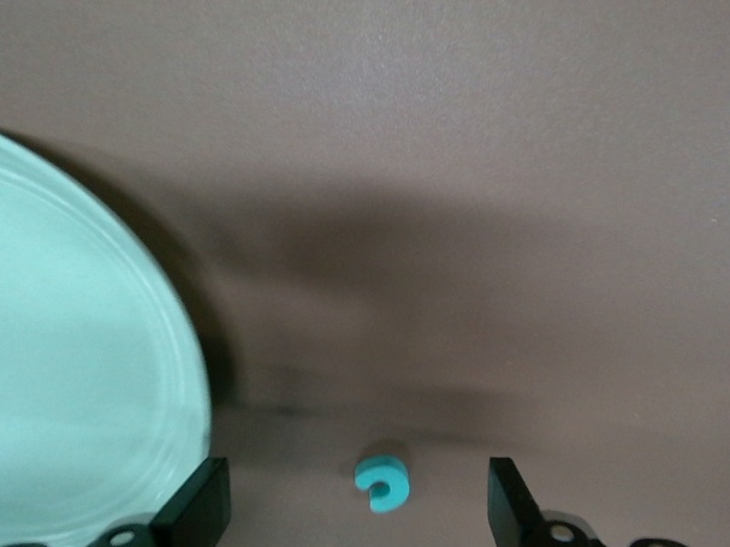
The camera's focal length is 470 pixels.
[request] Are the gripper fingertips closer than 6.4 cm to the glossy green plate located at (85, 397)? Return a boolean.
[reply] false
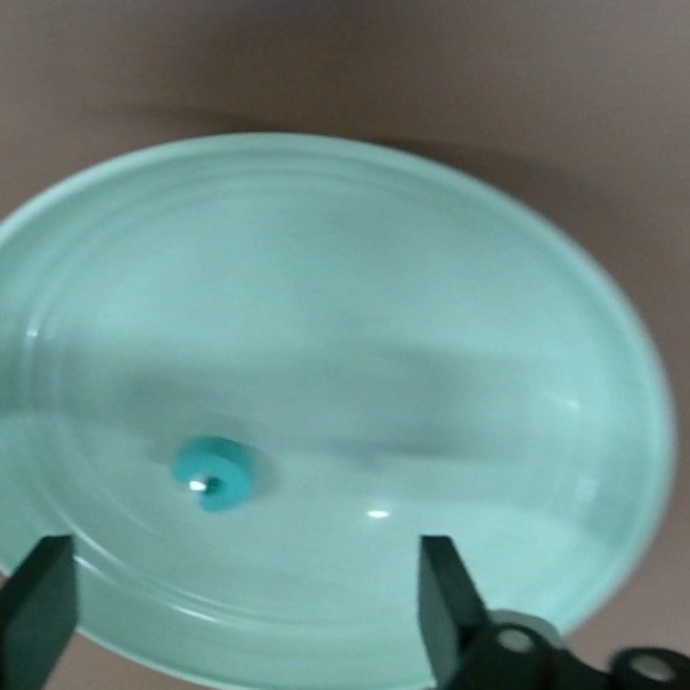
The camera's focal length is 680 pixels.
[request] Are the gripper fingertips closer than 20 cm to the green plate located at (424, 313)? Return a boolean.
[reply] true
